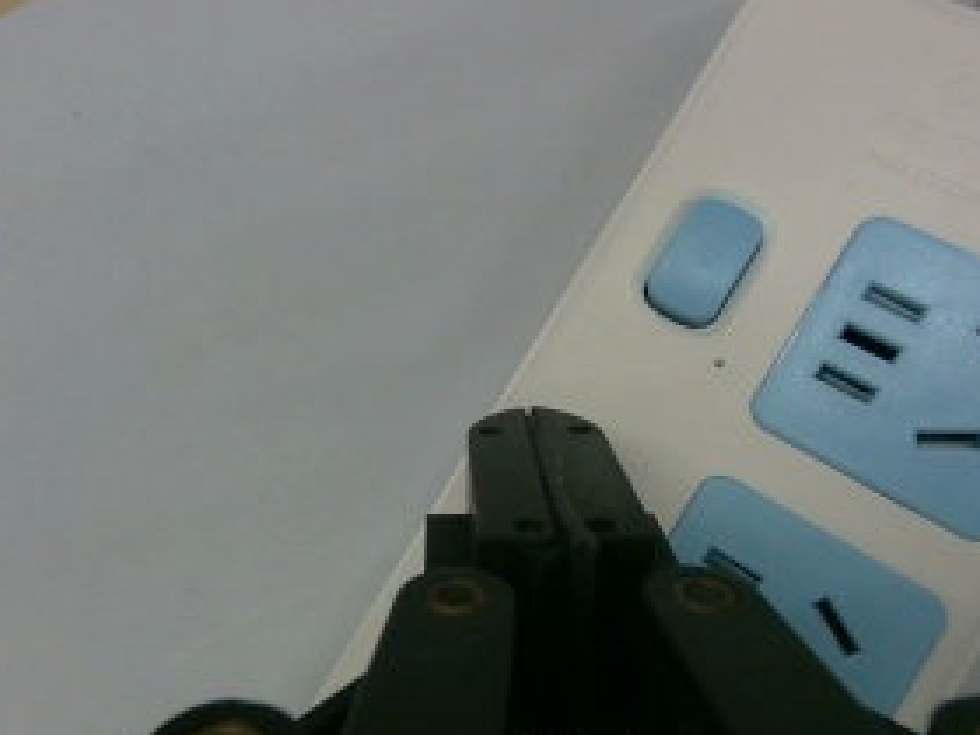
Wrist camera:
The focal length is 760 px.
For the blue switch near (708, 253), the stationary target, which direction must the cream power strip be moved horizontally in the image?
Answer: left
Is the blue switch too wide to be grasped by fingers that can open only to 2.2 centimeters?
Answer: no
